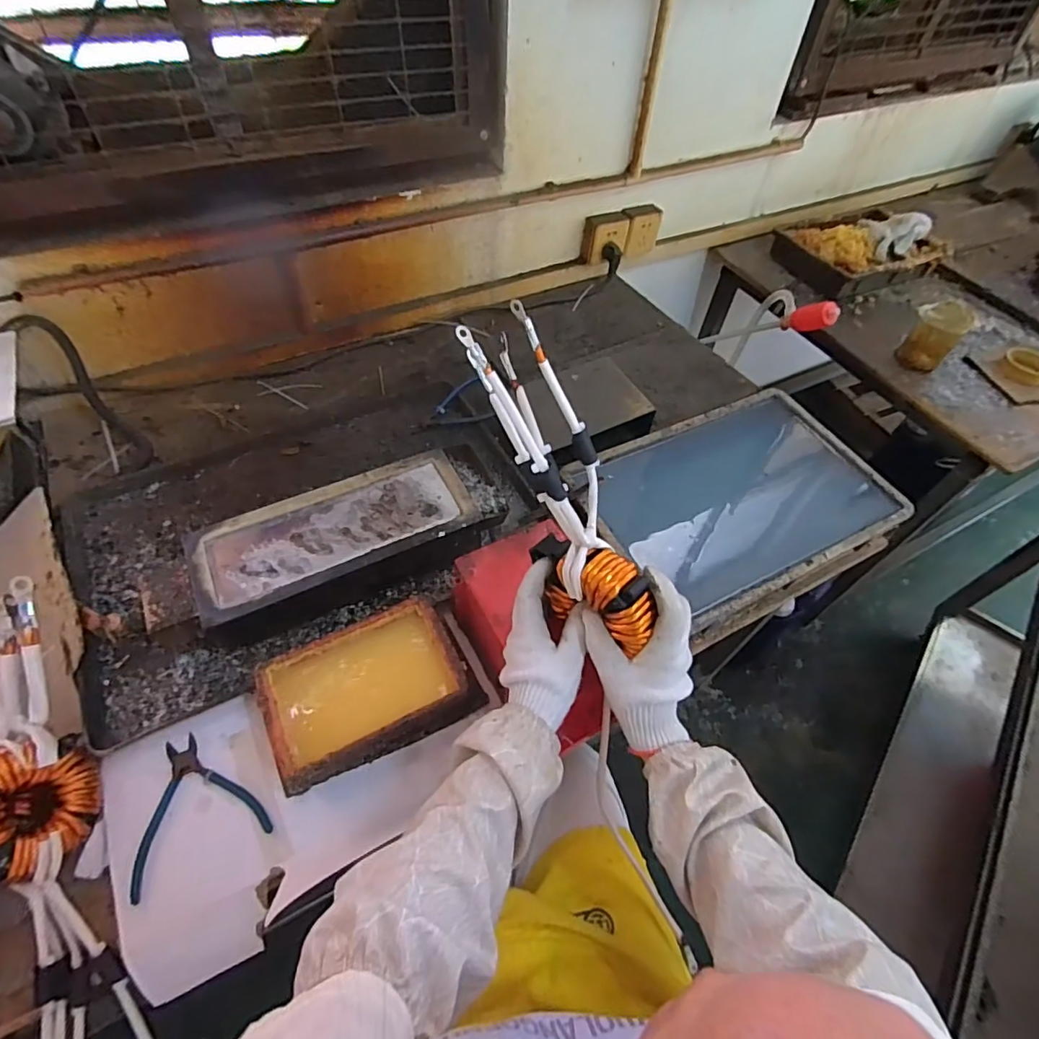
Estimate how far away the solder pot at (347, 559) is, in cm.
70.6
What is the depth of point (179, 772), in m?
0.55
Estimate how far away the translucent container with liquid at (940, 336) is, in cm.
108.0
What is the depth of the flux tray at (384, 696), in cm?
60.6
